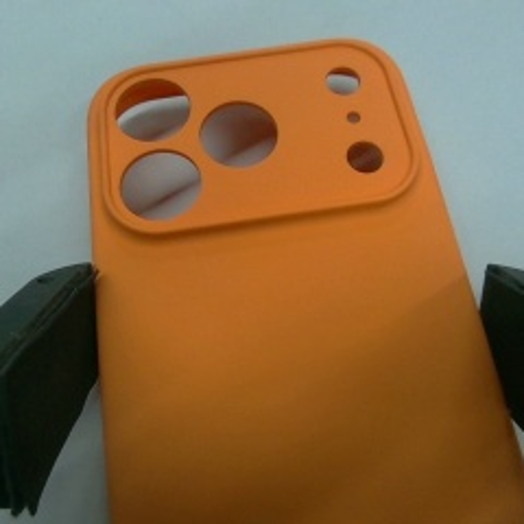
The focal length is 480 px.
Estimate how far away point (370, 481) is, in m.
0.08
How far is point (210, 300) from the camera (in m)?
0.09
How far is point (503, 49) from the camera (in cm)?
13.0
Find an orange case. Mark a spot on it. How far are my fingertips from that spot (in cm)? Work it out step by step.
Where the fingertips would meet: at (276, 293), depth: about 11.4 cm
Orange case: at (304, 409), depth: about 8.2 cm
Ahead = object depth - fingertip depth = 8.2 - 11.4 = -3.2 cm
Right of the fingertips: about 0.2 cm
Down from the fingertips: about 1.8 cm
Distance = sqrt(ahead^2 + right^2 + down^2) = sqrt((-3.2)^2 + 0.2^2 + 1.8^2) = 3.7 cm
